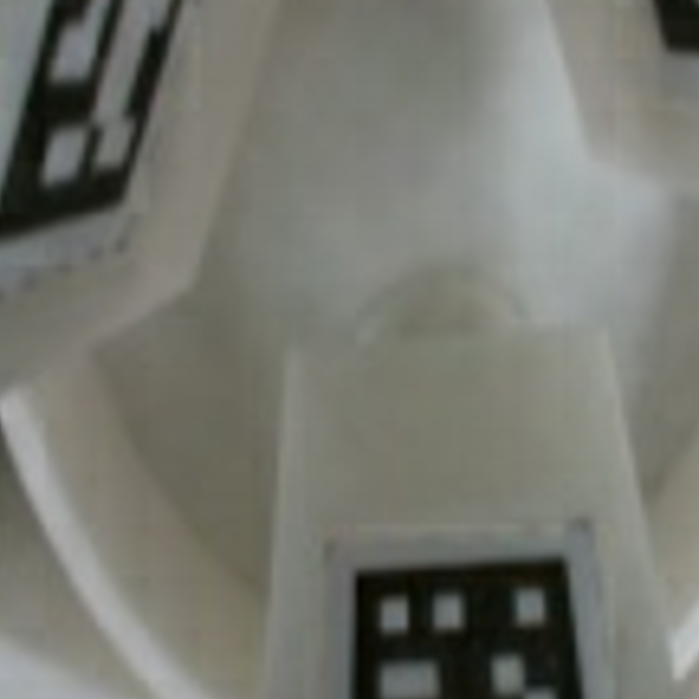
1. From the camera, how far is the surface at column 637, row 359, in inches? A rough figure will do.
about 5 inches
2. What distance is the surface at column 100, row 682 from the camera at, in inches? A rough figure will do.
about 5 inches
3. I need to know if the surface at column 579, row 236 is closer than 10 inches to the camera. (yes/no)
yes
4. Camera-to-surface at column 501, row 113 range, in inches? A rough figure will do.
about 5 inches
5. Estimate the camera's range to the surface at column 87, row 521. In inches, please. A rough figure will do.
about 4 inches
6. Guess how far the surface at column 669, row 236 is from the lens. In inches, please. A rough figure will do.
about 5 inches
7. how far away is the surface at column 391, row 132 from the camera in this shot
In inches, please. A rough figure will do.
about 5 inches
